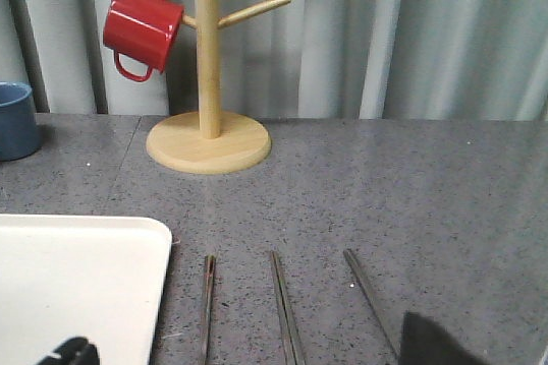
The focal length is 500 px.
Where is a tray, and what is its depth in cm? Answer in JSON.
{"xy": [14, 285], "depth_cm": 39.9}
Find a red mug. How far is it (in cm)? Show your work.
Location: (141, 27)
Edge pixels: (105, 25), (170, 47)
Span in pixels = √((170 - 105)² + (47 - 25)²) = 69 px
Physical span ≈ 6.8 cm
Distance from the camera = focal length × physical span / span in pixels = 500 × 6.8 / 69 = 49.3 cm
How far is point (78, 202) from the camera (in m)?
0.500
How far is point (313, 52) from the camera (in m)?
0.634
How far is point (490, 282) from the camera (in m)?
0.416
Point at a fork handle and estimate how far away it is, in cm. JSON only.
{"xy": [209, 263], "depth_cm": 42.5}
